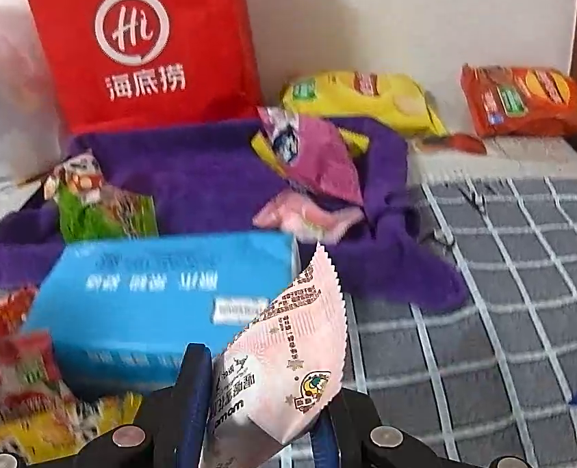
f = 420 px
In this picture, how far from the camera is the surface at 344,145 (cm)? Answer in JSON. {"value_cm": 34.3}
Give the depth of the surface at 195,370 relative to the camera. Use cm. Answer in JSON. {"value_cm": 10.2}
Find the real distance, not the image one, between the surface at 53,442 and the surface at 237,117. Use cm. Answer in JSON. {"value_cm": 36.7}
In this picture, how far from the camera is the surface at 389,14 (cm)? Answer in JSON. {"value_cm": 47.0}
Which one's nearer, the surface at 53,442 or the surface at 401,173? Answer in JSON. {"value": "surface at 53,442"}
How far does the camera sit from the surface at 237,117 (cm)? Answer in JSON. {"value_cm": 44.2}
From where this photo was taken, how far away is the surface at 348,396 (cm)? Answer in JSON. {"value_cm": 9.3}
